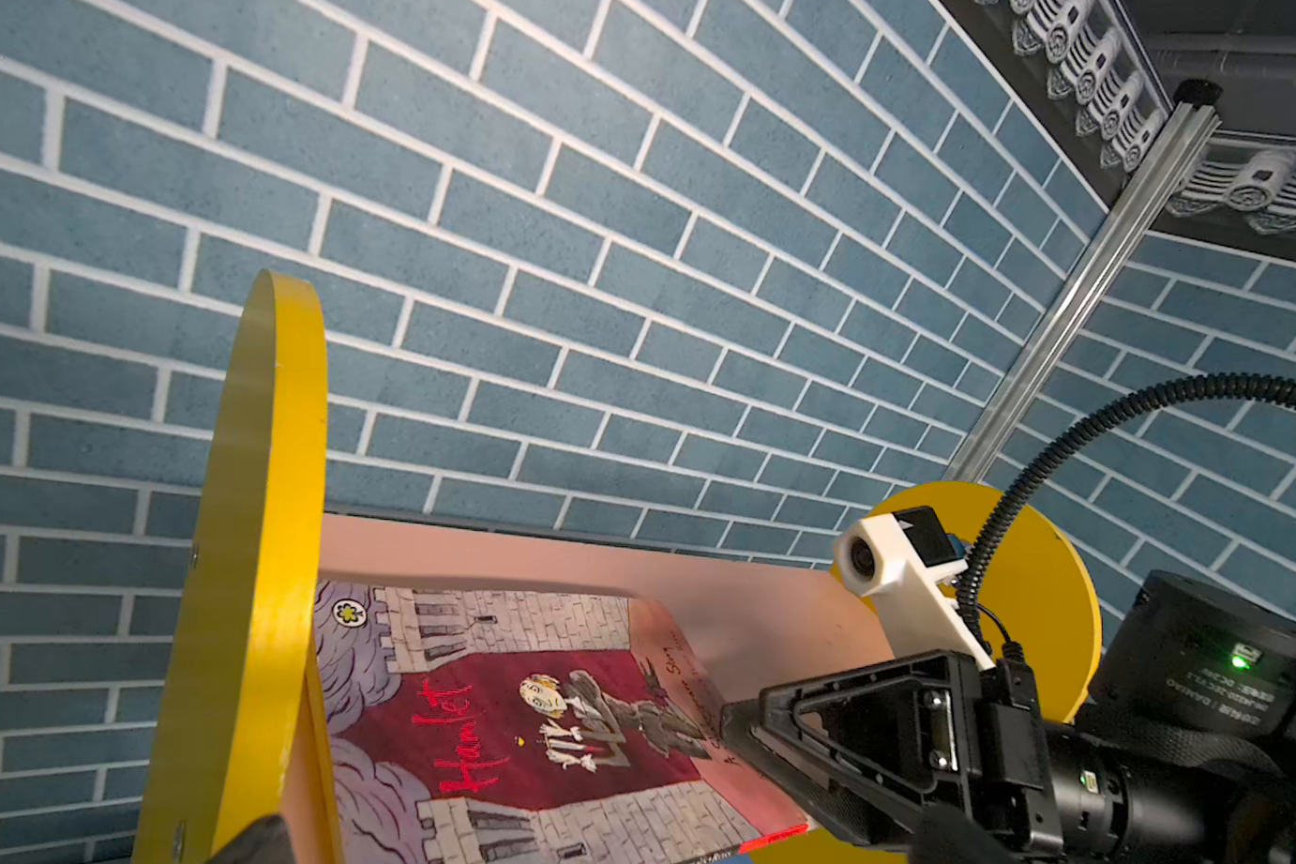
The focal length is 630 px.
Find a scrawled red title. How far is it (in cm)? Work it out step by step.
Position in the image: (445, 704)
Opposite edges: (426, 677), (481, 789)
Apparent size = √((481 - 426)² + (789 - 677)²) = 125 px
Real size ≈ 4.4 cm
Depth = focal length × real size / apparent size = 630 × 4.4 / 125 = 22.2 cm
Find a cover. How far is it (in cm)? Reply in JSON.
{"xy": [539, 781], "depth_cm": 22.7}
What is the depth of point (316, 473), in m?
0.15
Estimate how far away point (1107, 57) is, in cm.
60.4
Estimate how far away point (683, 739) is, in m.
0.28
